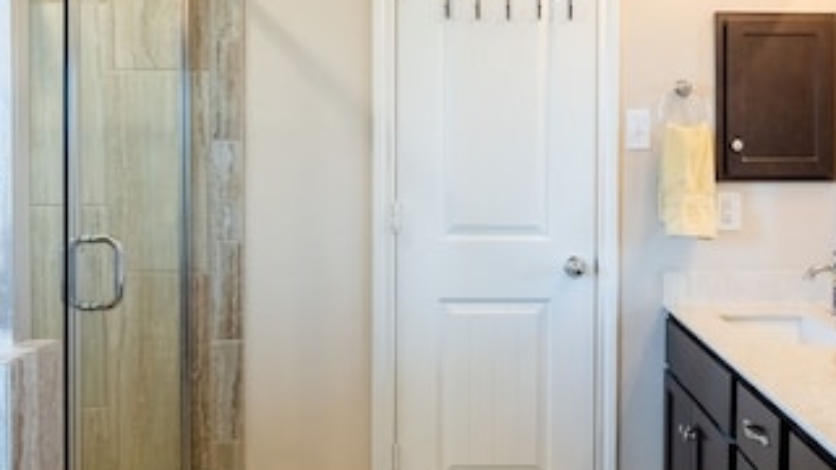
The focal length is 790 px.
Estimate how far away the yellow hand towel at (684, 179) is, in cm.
253.1
